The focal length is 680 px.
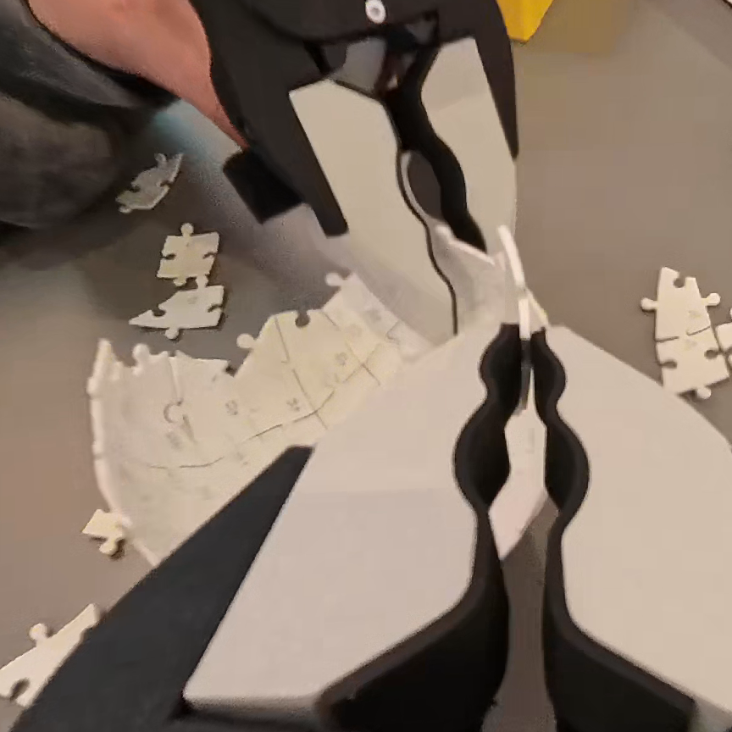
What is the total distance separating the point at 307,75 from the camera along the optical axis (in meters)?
0.204

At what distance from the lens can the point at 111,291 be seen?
37.9cm

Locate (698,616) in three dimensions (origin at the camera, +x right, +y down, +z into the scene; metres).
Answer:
(0.035, 0.026, 0.064)

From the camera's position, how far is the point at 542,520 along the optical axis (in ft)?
0.806

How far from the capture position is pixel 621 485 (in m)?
0.082

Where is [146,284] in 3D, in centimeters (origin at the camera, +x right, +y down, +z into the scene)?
(-10.0, -3.8, 37.5)

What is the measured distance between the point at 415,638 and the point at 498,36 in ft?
0.693

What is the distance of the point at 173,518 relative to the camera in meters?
0.220

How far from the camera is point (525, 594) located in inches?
9.13

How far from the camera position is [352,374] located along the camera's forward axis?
0.869 ft

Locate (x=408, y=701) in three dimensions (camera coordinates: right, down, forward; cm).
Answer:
(0.5, 3.3, 6.6)

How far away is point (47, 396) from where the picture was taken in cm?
34.8

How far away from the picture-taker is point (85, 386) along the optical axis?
34.6cm
